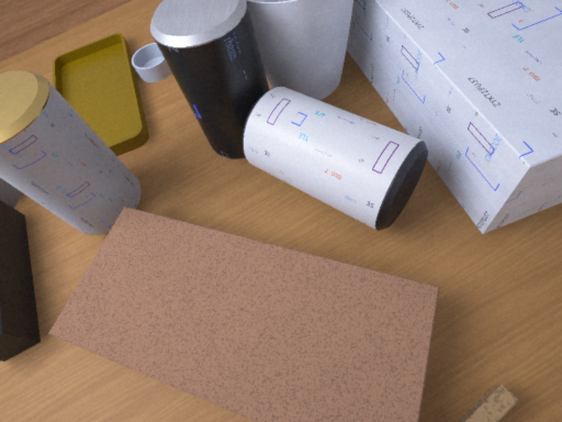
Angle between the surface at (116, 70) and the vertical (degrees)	90
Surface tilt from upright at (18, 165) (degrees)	0
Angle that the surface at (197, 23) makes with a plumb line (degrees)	90
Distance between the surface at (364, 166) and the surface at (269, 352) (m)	0.124
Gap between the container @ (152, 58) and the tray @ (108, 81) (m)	0.005
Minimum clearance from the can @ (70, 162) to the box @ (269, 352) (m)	0.013
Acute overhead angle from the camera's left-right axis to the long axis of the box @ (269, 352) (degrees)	19
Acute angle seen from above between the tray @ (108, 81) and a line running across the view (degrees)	70
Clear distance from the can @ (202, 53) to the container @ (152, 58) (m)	0.099
